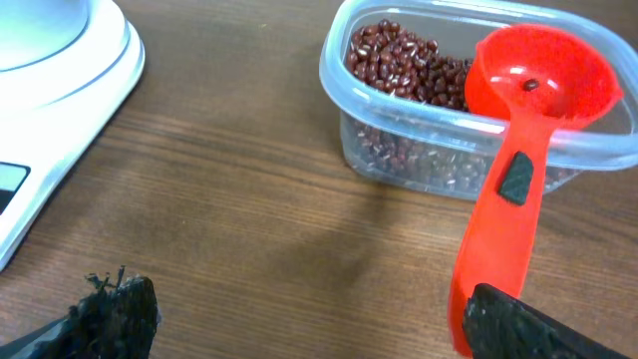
**Question:** How far do I need to slide sideways to line up with the white scale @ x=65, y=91?
**Answer:** Left 154 mm

**Question:** How far from the tips of my gripper is the scoop?
**Answer:** 170 mm

**Question:** How far forward must the end effector still travel before its fingertips draw level with the white scale?
**Answer:** 127 mm

**Question:** Vertical offset of the white scale w.r.t. gripper axis, end-effector frame.
**Answer:** Up 39 mm

